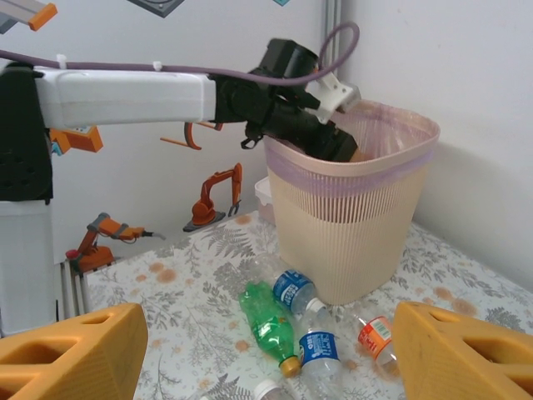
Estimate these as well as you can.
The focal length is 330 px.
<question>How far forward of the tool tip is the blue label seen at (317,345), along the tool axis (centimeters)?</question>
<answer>26.3 centimeters</answer>
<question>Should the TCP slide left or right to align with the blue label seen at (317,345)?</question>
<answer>right</answer>
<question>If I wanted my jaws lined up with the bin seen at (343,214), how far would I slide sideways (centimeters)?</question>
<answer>right 11.0 centimeters</answer>
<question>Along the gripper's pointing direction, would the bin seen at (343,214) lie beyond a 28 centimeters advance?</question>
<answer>yep</answer>
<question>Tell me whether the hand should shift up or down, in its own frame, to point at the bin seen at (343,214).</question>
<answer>down</answer>
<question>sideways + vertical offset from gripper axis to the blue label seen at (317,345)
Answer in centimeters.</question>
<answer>right 7.2 centimeters, down 32.8 centimeters</answer>
